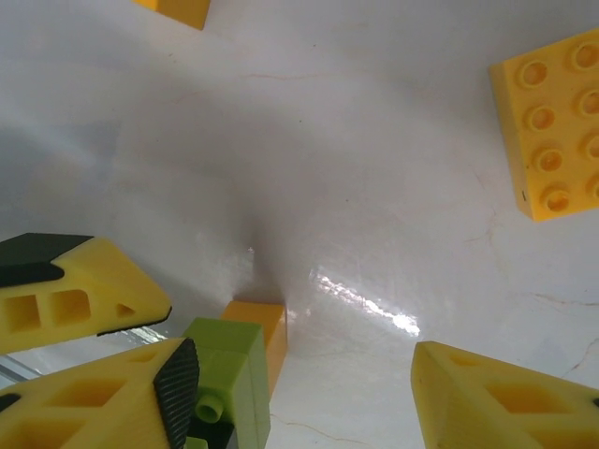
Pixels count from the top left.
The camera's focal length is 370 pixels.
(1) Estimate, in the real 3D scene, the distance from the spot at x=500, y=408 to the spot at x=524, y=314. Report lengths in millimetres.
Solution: 139 millimeters
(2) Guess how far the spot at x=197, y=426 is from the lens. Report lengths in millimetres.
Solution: 123 millimeters
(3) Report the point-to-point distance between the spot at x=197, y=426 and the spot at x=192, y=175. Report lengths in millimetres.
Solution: 118 millimeters
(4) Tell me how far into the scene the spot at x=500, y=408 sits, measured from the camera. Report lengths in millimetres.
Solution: 61 millimeters
